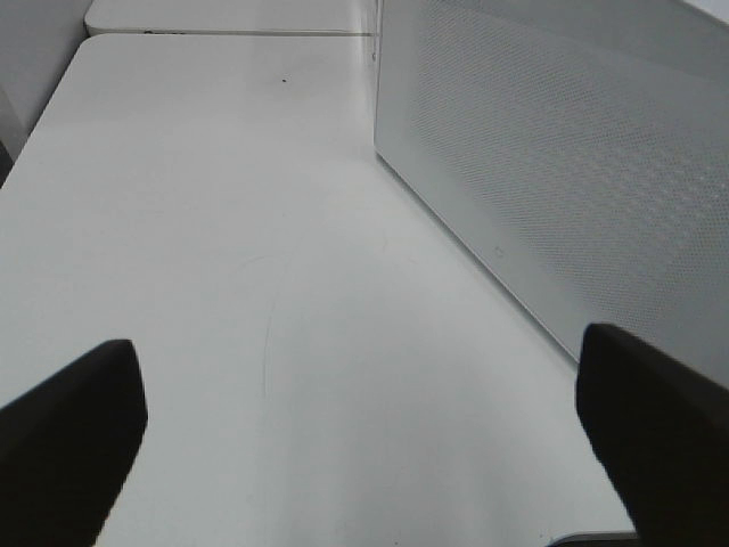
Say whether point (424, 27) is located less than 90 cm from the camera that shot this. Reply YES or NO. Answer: YES
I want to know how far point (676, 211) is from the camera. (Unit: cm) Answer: approx. 28.3 cm
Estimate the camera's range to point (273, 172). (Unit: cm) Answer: approx. 53.3 cm
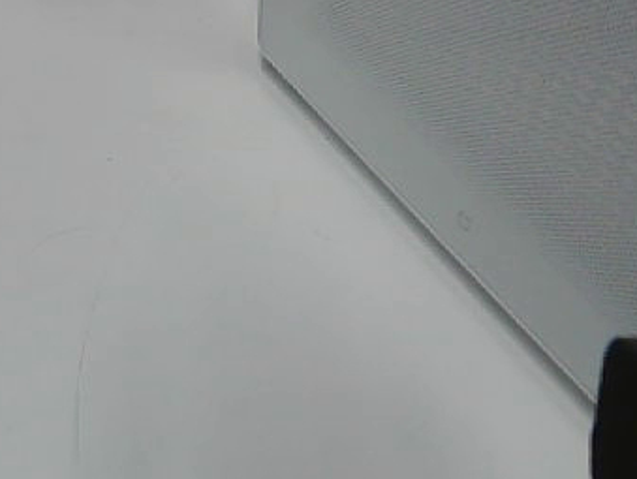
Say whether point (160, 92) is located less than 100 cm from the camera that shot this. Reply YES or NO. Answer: YES
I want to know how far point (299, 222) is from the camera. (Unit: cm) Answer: approx. 47.1 cm
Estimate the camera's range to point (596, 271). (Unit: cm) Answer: approx. 37.6 cm
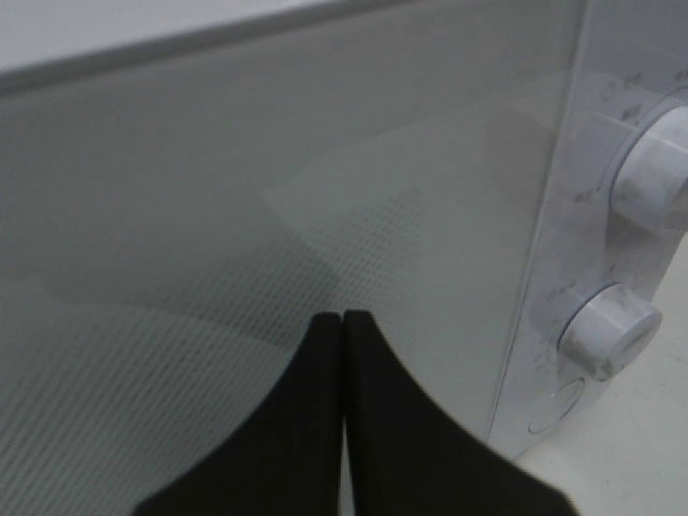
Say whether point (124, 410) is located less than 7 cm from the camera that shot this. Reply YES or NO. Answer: NO
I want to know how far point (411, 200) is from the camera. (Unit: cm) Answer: approx. 13.1 cm
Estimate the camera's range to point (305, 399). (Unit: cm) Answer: approx. 8.3 cm
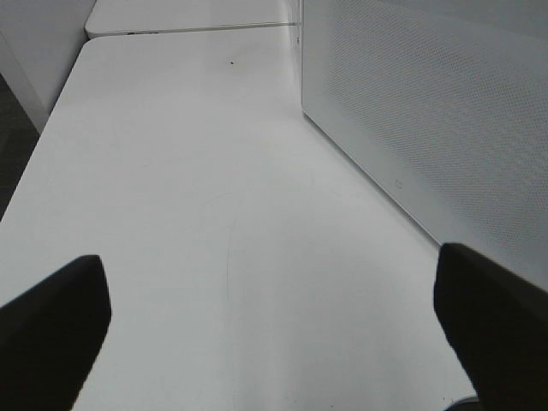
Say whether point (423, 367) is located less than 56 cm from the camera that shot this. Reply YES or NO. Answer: YES
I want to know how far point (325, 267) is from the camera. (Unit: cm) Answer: approx. 40.2 cm
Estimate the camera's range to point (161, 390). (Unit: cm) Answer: approx. 33.9 cm
